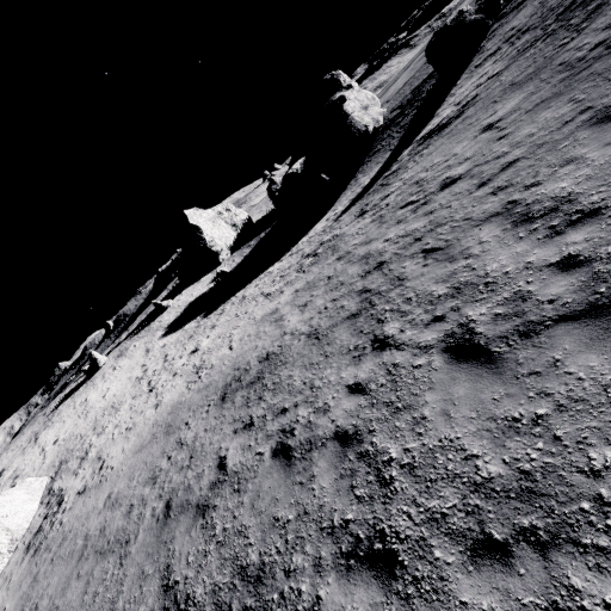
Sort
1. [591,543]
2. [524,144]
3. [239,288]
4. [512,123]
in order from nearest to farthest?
1. [591,543]
2. [524,144]
3. [512,123]
4. [239,288]

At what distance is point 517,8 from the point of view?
26494 mm

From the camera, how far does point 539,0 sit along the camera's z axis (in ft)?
73.0

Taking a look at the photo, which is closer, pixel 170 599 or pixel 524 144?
pixel 170 599

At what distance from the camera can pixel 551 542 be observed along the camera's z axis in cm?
321

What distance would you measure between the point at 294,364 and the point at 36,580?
10.5 metres

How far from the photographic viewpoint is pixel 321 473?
6.24 metres

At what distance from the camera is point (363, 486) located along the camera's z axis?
17.5 feet

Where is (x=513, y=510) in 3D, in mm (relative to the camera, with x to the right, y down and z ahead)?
(2094, 2059, 3636)

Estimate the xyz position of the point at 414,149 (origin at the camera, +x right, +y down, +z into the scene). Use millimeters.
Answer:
(6632, -9361, 23386)

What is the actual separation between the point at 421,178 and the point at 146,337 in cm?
3054

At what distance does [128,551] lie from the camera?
30.2ft

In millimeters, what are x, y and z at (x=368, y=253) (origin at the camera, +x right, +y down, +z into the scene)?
(2183, -1771, 13251)

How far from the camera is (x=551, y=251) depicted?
5941 millimetres

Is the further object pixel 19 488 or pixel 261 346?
pixel 19 488

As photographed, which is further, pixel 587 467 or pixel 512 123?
pixel 512 123

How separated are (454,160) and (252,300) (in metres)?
14.6

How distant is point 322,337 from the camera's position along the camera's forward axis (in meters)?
10.5

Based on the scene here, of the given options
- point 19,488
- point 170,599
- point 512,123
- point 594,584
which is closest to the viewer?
point 594,584

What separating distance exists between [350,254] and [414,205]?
3092 millimetres

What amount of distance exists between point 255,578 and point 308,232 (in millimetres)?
31055

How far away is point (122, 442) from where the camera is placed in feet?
55.9

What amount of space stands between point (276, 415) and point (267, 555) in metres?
3.44
